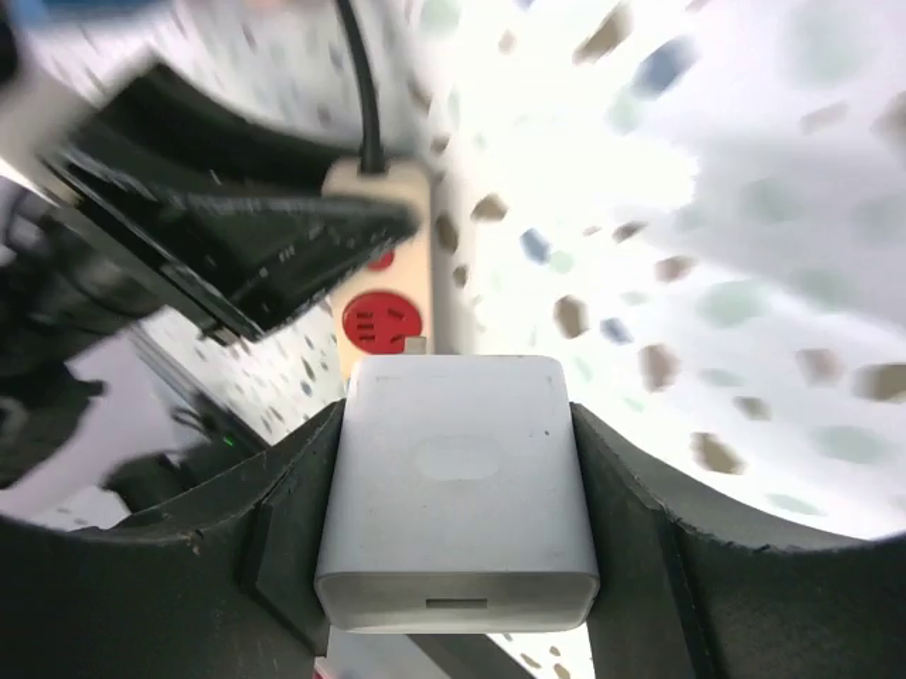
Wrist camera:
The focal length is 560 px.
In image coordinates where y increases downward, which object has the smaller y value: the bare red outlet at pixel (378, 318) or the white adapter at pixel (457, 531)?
the bare red outlet
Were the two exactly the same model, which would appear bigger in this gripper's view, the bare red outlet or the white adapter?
the white adapter
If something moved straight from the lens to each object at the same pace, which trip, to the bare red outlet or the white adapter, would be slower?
the bare red outlet
